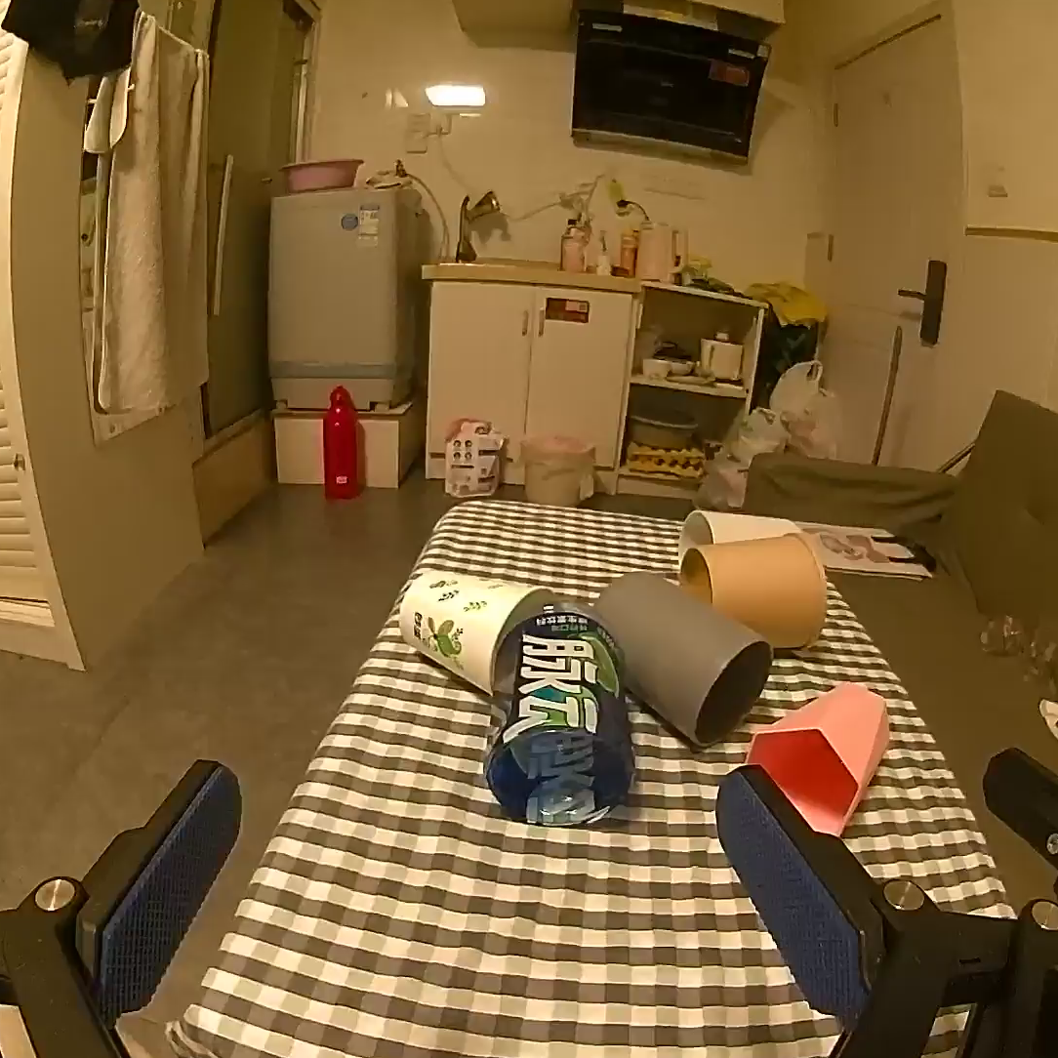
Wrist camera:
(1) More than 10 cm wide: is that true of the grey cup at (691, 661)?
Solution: no
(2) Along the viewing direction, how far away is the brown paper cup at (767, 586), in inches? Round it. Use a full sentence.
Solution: The camera is separated from the brown paper cup at (767, 586) by 15 in.
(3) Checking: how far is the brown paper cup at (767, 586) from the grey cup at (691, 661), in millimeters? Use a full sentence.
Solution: The distance of the brown paper cup at (767, 586) from the grey cup at (691, 661) is about 115 mm.
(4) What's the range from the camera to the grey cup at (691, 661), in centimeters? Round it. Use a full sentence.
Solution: The range from the camera to the grey cup at (691, 661) is 30 cm.
